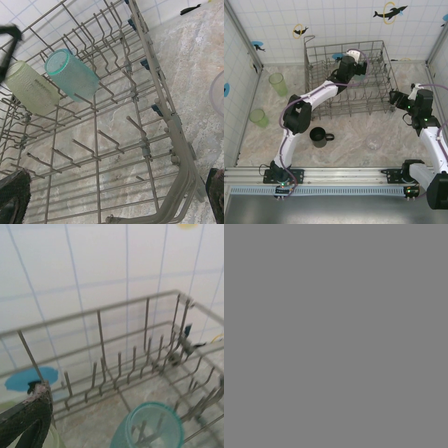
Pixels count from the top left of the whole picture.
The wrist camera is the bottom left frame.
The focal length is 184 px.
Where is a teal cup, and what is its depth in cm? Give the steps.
Location: (150, 424)
Edges: (119, 424), (182, 424)
Size in pixels = 182 - 119 = 63 px
True size ≈ 5.9 cm
Distance = focal length * true size / size in pixels = 184 * 5.9 / 63 = 17.2 cm
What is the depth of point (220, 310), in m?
0.442
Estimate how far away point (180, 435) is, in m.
0.165
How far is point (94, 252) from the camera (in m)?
0.256
